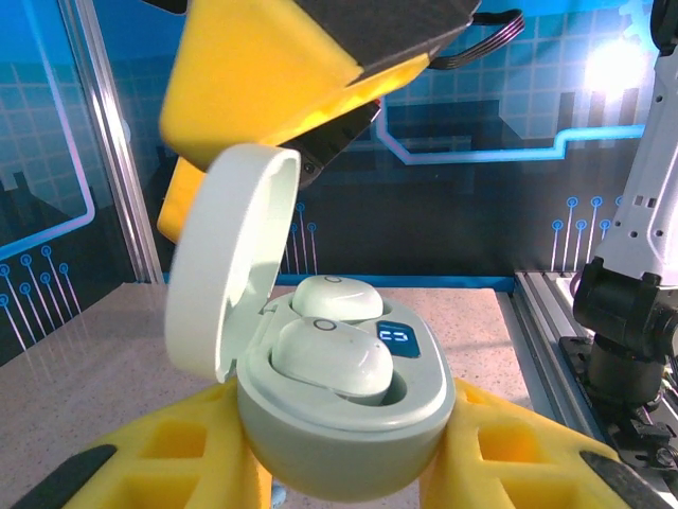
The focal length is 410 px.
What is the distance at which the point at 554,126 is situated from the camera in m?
0.640

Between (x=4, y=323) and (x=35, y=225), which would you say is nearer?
(x=4, y=323)

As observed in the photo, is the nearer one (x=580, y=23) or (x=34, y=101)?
(x=580, y=23)

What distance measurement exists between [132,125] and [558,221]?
0.781 metres

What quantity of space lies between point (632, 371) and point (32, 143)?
0.844m

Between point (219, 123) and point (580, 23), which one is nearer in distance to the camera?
point (219, 123)

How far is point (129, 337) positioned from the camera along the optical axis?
0.629m

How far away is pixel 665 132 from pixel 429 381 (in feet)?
1.276

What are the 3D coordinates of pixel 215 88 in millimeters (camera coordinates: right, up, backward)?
(-24, 32, -78)

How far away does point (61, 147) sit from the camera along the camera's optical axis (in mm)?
682

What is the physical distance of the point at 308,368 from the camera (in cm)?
6.7

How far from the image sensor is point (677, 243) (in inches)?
13.49

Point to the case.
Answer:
[350,424]

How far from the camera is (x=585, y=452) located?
0.061 meters

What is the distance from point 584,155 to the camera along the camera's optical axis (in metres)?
0.647

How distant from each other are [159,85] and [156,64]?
35 millimetres

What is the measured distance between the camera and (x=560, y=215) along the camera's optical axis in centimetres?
68.7

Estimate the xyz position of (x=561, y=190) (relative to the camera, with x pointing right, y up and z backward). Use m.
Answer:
(0.366, 0.104, -0.672)
